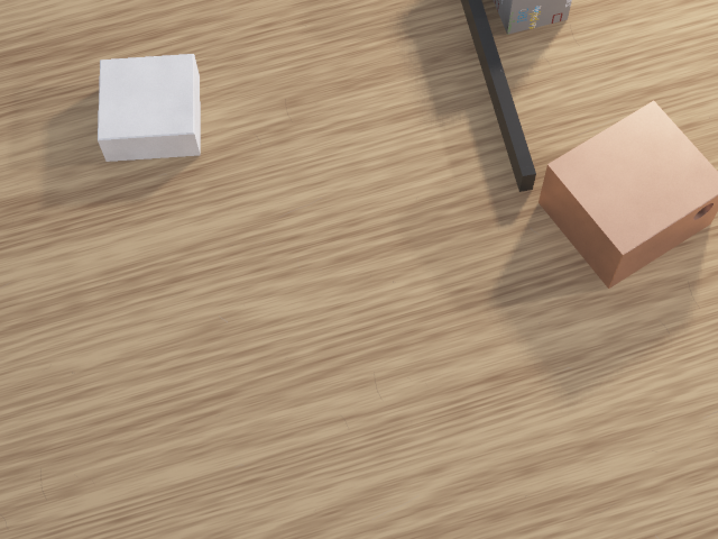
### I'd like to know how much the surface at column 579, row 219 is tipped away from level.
90°

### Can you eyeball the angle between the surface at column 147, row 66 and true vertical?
90°

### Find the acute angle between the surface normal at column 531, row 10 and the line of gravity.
90°

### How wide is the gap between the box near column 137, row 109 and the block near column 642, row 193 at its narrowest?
8.8 inches

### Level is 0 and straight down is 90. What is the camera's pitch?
65°

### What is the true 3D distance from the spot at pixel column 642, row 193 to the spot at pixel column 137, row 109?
12.8 inches

